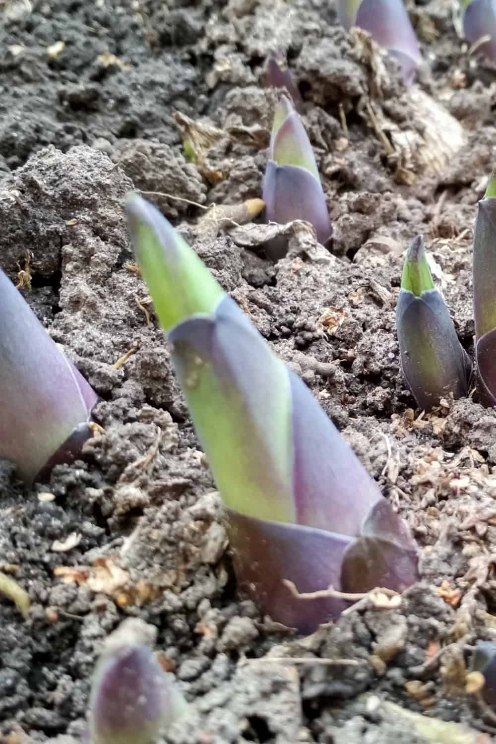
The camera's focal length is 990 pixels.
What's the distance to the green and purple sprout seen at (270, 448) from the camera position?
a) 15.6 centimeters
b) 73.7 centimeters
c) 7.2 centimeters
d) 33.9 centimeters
a
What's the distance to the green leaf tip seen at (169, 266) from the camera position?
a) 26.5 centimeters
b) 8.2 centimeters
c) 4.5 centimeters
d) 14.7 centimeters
d
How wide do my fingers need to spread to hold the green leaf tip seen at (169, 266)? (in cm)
0.8 centimeters.
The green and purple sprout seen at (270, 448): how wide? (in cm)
2.0 centimeters.
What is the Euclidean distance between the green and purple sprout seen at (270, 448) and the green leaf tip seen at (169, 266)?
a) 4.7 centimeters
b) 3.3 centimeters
b
